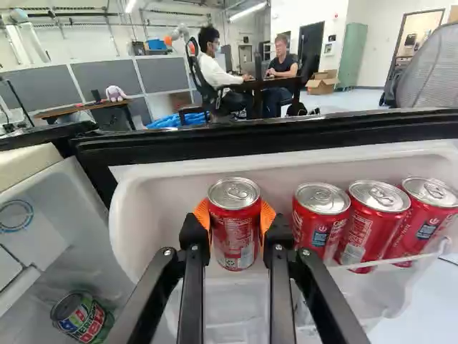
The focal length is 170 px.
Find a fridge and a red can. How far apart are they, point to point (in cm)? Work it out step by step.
Fridge: pixel (144, 178), depth ≈ 17.8 cm
Red can: pixel (381, 204), depth ≈ 16.6 cm
Offset in the image plane ≈ 24.0 cm
Depth offset = 17.8 − 16.6 = 1.2 cm
Distance = √(offset in the image plane² + depth offset²) = √(24.0² + 1.2²) = 24.0 cm
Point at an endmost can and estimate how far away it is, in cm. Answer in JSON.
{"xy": [234, 196], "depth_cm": 16.8}
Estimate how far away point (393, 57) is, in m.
4.896
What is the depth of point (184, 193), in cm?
19.6
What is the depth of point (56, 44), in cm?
536.0
